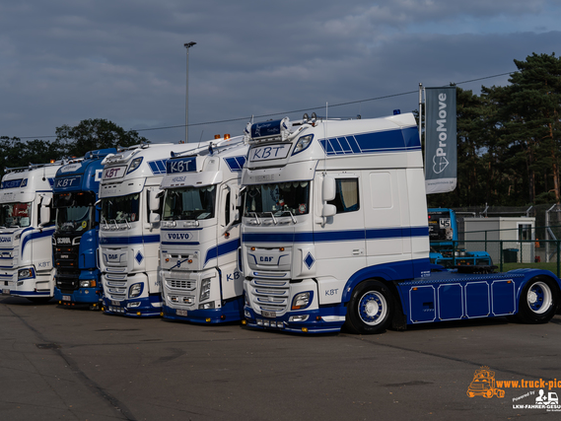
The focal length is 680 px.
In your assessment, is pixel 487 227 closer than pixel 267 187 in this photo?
No

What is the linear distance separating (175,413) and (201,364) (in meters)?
2.76

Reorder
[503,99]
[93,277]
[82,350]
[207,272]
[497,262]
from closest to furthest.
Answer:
[82,350]
[207,272]
[93,277]
[497,262]
[503,99]

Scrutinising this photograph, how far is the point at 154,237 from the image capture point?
51.0 feet

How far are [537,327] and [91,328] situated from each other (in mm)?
9081

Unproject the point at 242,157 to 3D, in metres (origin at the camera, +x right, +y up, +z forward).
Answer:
(-0.81, 1.13, 14.31)

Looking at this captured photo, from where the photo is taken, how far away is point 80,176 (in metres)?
17.6

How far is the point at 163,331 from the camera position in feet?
43.9

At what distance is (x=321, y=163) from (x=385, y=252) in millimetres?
2051

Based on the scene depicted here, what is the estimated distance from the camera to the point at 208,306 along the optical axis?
13.7 metres

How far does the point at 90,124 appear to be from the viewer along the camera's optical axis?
7045 cm

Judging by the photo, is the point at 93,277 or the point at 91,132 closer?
the point at 93,277

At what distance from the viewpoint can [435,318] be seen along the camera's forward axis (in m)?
13.0

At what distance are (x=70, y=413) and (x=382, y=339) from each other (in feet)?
20.8

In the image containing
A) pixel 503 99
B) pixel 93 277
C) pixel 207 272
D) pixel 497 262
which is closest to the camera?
pixel 207 272

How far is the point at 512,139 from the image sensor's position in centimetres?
5346

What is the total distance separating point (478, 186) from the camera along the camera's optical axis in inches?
2763

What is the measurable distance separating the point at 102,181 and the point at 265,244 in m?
6.20

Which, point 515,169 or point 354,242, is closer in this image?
point 354,242

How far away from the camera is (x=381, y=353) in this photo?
10.4 metres

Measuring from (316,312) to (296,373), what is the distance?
3.00 m

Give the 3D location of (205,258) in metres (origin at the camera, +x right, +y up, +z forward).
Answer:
(-1.50, -0.97, 13.52)

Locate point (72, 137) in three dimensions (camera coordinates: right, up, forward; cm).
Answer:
(-2187, 767, 7114)
